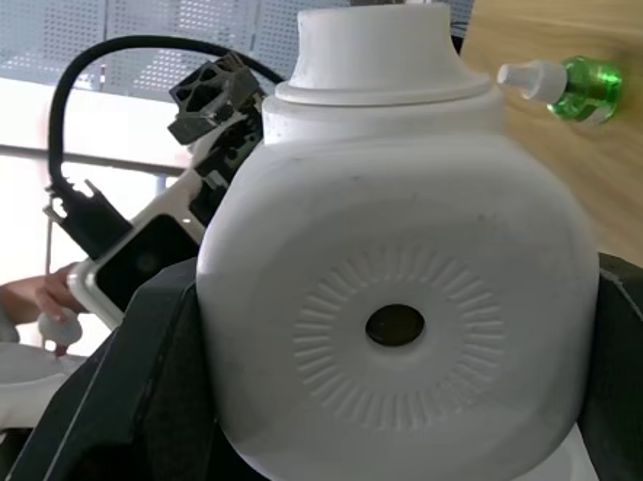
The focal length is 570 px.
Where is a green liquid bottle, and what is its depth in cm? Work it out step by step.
Position in the image: (581, 87)
Edges: (498, 74), (619, 96)
Apparent size = √((619 - 498)² + (96 - 74)²) = 123 px
True size ≈ 8.6 cm
Depth = focal length × true size / apparent size = 570 × 8.6 / 123 = 39.9 cm
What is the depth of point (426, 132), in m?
0.076
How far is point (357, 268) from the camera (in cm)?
7.6
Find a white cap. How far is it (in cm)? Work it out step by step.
Position in the image: (543, 80)
Edges: (500, 71), (565, 86)
Apparent size = √((565 - 500)² + (86 - 71)²) = 67 px
True size ≈ 4.6 cm
Depth = focal length × true size / apparent size = 570 × 4.6 / 67 = 39.1 cm
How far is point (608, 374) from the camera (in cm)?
7.9
